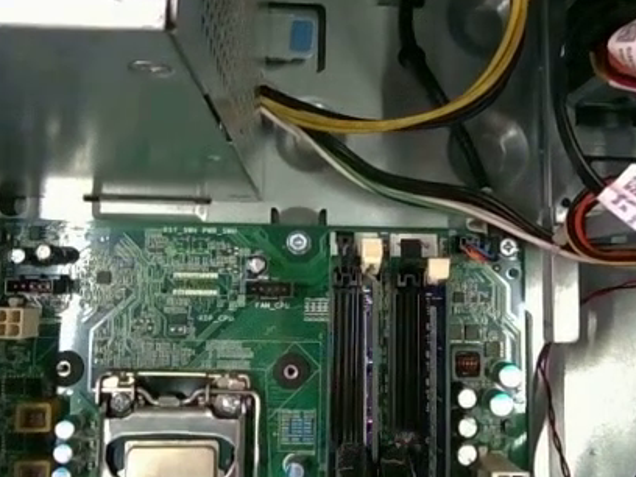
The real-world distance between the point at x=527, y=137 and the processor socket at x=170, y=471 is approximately 0.17 m.
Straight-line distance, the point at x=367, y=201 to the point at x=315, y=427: 0.08 m.
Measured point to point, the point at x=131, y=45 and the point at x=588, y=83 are 0.17 m apart.
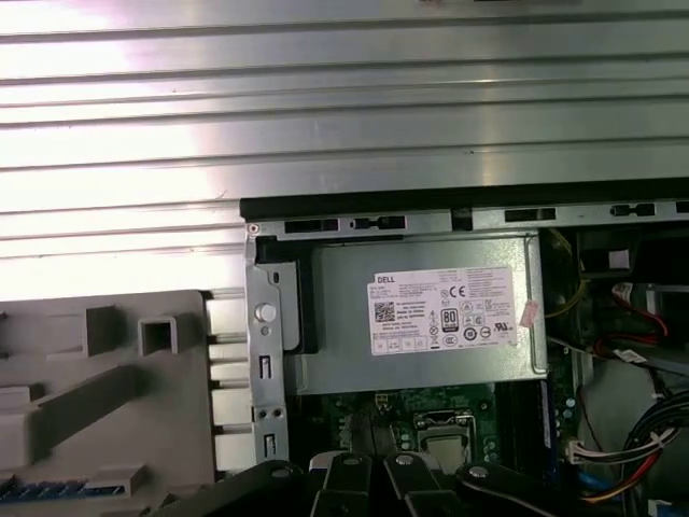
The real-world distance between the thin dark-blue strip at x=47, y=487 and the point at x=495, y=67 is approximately 0.53 m.
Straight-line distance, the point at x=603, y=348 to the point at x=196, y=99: 0.40 m.
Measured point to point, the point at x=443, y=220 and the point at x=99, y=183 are 0.31 m apart.
